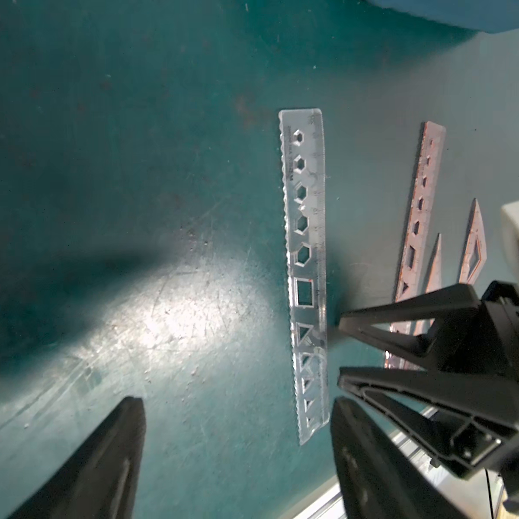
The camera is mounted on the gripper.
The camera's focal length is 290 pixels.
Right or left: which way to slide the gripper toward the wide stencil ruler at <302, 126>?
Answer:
right
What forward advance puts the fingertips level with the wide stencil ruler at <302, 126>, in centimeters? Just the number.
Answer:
10.7
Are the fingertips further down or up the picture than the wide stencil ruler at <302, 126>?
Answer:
down
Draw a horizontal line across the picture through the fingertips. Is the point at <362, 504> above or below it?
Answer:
below
